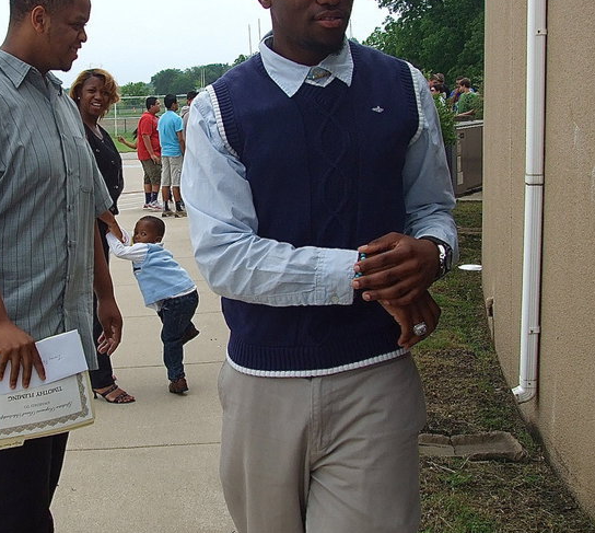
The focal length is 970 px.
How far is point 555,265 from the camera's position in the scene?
4.15 m

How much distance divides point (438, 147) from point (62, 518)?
2.49m

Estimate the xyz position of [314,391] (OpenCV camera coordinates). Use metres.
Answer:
(0.04, 0.29, 2.27)

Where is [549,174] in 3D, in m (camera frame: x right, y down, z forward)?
(1.11, -0.40, 4.24)

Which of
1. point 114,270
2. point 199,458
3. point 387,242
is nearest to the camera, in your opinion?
point 387,242

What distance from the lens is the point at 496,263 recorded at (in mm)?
6225

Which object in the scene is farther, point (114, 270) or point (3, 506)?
point (114, 270)

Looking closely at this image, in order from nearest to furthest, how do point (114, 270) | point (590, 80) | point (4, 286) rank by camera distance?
point (4, 286) → point (590, 80) → point (114, 270)

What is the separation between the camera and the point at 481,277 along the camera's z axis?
8270 mm

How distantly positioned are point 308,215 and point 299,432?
0.51 metres

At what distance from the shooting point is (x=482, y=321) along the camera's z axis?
23.9 ft

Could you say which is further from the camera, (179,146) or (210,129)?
(179,146)

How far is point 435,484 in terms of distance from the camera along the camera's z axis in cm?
425

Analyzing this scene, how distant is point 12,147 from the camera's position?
2786 mm

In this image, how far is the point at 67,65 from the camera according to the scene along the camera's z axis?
9.82 ft

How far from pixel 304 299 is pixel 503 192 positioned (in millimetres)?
3916

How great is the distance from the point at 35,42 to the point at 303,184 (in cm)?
115

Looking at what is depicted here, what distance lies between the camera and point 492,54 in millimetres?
6442

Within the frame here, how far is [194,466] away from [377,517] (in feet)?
8.03

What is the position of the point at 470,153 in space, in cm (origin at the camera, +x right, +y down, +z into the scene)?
(269, -175, 1499)

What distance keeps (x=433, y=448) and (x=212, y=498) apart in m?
1.15

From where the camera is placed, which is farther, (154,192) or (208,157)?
(154,192)

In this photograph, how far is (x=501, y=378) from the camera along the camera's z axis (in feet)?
19.1
